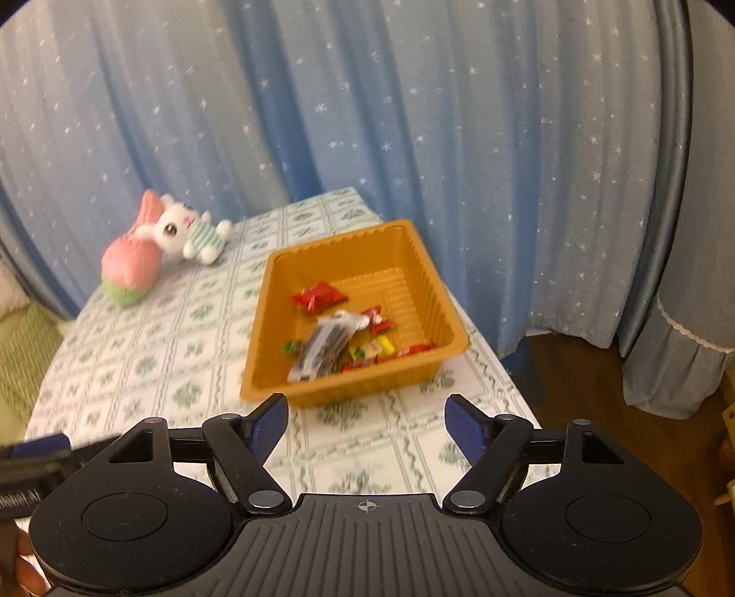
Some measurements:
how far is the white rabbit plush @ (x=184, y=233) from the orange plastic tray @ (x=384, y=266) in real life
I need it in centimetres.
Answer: 41.5
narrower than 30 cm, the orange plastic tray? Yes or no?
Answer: yes
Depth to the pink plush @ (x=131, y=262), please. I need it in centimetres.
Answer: 55.6
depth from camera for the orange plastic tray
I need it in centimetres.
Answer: 50.3
